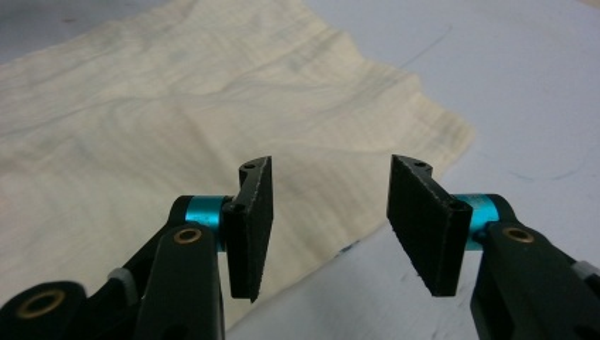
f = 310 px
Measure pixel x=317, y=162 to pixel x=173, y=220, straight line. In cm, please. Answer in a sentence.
From pixel x=317, y=162 to pixel x=173, y=220 it is 12.5 centimetres.

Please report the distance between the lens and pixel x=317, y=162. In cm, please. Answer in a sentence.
The depth of pixel x=317, y=162 is 19.3 centimetres.

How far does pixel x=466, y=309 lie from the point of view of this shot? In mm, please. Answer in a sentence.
Seen from the camera, pixel x=466, y=309 lies at a depth of 148 millimetres.

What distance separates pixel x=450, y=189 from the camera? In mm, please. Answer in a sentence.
Pixel x=450, y=189 lies at roughly 180 millimetres from the camera.

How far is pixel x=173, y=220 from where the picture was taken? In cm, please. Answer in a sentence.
The camera is separated from pixel x=173, y=220 by 7.6 centimetres.

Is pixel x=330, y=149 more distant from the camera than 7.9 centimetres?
yes

